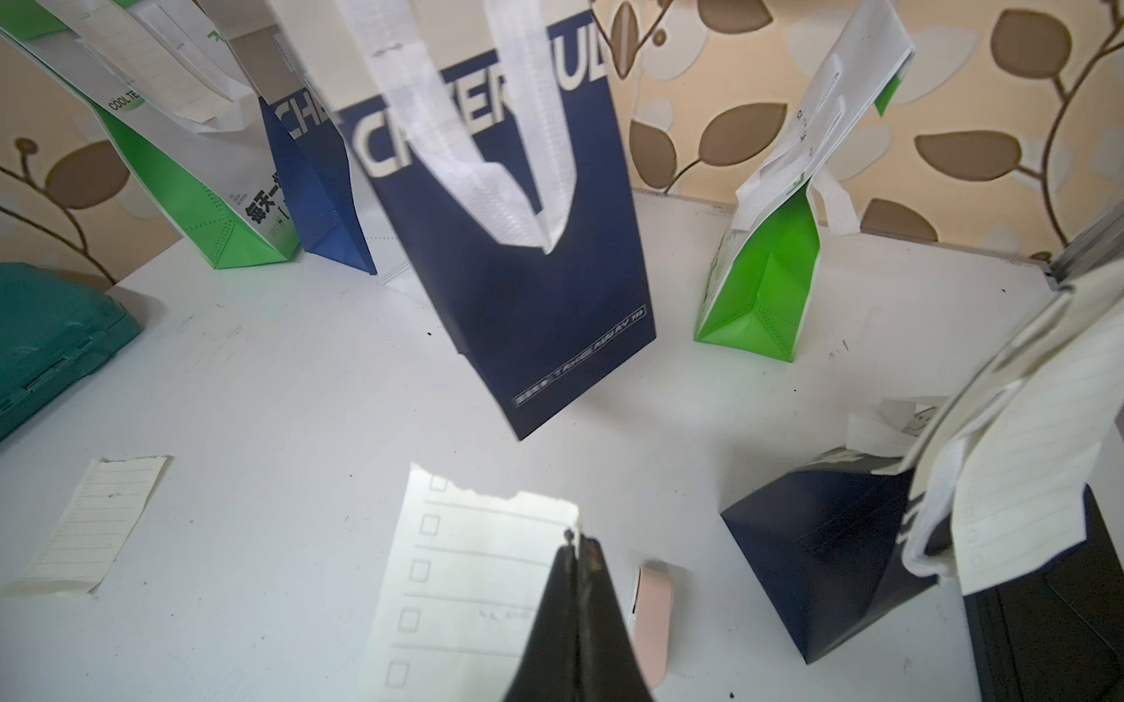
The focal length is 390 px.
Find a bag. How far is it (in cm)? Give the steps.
Pixel: (522, 267)
Opposite edges: (389, 222), (612, 99)
Size in pixels = √((612 - 389)² + (222 - 99)²) = 255 px
Actual size ≈ 13.6 cm
Distance = focal length × actual size / size in pixels = 390 × 13.6 / 255 = 20.8 cm
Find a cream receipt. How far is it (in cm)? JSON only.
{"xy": [463, 583], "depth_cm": 11.9}
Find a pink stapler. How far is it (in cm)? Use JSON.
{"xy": [654, 612], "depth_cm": 28.9}
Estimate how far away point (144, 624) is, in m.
0.30
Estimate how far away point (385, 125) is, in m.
0.17
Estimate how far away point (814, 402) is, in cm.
38.6
